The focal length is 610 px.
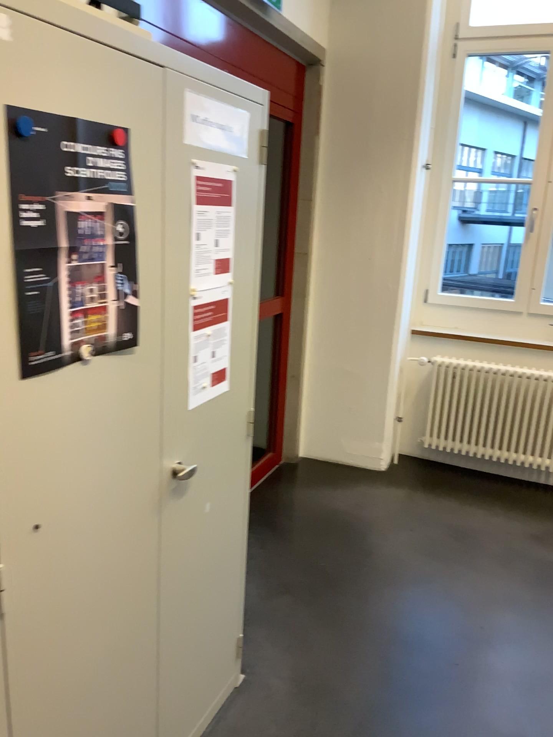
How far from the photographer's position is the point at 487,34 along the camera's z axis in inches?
144

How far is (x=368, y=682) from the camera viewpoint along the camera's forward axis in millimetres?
2143

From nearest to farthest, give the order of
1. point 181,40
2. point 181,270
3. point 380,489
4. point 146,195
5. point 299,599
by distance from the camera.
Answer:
point 146,195, point 181,270, point 181,40, point 299,599, point 380,489

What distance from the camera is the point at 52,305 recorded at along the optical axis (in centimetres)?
103

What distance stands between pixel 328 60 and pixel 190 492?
2.82m

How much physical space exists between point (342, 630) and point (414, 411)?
6.23ft

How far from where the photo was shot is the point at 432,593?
2.68 metres

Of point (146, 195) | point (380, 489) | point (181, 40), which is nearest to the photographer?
point (146, 195)

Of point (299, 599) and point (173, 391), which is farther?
point (299, 599)

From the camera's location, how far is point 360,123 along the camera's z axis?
3508mm

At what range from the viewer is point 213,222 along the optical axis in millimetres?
1506

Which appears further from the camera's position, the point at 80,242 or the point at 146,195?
the point at 146,195

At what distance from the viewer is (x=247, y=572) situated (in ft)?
8.95

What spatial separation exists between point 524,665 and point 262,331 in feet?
7.25

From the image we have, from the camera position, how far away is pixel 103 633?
1318mm

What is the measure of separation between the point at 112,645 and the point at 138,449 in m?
0.44

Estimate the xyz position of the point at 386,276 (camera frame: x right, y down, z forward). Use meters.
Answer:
(0.66, -0.50, 3.65)

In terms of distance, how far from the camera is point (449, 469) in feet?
13.3

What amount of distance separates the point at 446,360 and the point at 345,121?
1.57 m

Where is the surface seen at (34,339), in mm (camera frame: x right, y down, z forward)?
(-401, -34, 1021)

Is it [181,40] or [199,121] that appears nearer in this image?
[199,121]

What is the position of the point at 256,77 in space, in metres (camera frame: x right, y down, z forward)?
(-0.09, -1.30, 2.83)

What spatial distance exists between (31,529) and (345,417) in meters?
2.99
